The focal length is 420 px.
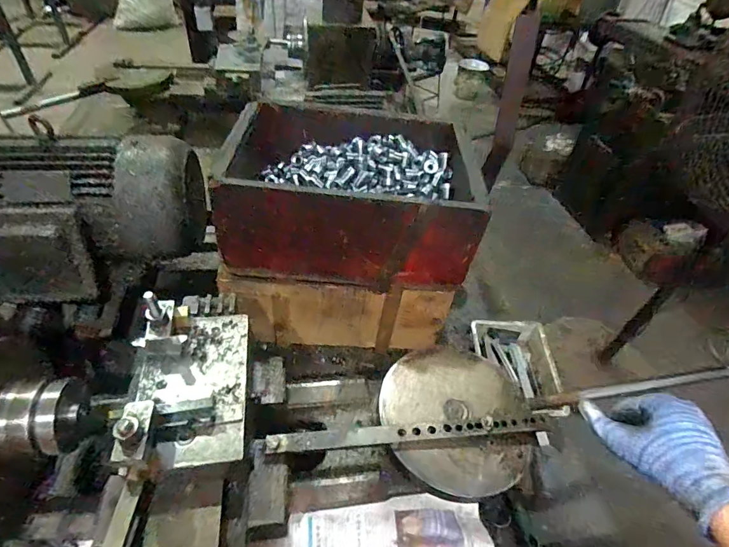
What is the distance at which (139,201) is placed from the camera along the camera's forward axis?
0.621 metres

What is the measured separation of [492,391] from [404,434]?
5.55 inches

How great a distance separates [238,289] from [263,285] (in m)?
0.039

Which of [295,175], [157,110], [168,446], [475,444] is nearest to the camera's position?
[168,446]

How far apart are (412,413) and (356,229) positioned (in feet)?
0.790

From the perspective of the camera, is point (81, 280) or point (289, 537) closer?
point (289, 537)

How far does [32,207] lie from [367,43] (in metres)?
0.923

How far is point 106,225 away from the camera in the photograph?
1.937 ft

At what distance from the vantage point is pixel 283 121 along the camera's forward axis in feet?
2.207

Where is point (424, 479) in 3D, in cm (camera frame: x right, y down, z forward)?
(6.6, 22.8, 46.7)

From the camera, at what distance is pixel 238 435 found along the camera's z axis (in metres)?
0.415

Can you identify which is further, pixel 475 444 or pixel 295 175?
pixel 295 175

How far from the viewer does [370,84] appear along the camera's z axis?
3.885 ft

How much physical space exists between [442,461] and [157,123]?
3.992 feet

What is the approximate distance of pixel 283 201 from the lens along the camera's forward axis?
614 mm

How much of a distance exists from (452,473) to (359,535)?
0.147 meters

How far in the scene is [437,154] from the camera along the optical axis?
668mm

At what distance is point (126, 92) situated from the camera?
1139 millimetres

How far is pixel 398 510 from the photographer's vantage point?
524mm

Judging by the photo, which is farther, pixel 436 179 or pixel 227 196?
pixel 436 179

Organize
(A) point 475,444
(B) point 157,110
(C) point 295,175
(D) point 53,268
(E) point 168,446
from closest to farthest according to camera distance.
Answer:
(E) point 168,446
(A) point 475,444
(D) point 53,268
(C) point 295,175
(B) point 157,110

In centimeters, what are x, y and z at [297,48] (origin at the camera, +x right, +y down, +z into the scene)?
(-18.4, -61.6, 114.5)

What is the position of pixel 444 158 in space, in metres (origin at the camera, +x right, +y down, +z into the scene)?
(0.126, -0.183, 0.665)
